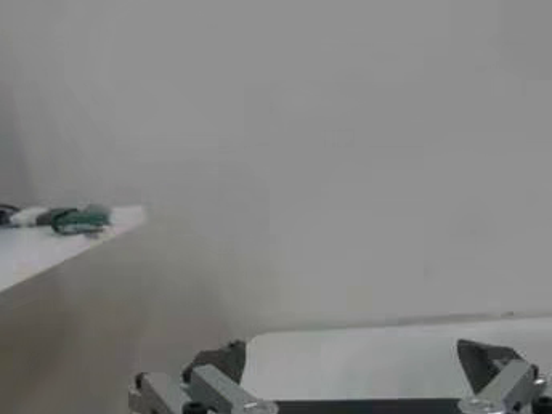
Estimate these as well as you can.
(1) Let me know the depth of the point at x=239, y=127. Roughly is fine.
Solution: 70 centimetres
(2) Which one is closer to the lens, the point at x=254, y=13 or the point at x=435, y=366, in this image?
Solution: The point at x=435, y=366
(3) Using depth, how far is the point at x=254, y=13 from the point at x=459, y=318? Roughly is fine.
Solution: 47 centimetres
